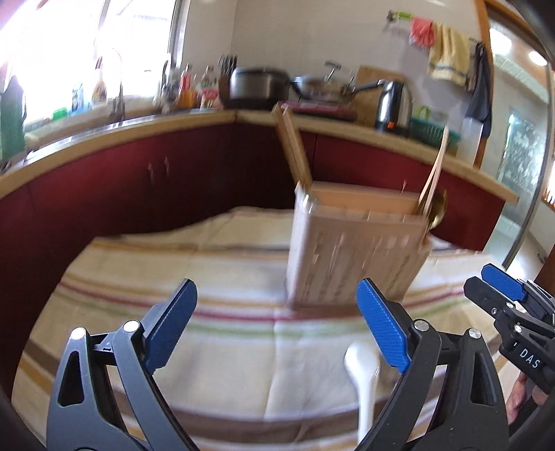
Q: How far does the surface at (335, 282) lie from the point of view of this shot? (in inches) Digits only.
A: 8.6
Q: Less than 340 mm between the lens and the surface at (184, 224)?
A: No
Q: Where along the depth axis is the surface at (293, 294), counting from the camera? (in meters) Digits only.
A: 0.237
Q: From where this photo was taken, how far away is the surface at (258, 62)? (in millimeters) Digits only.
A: 1149
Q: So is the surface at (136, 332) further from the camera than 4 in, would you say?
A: No
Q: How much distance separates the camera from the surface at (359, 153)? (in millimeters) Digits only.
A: 618
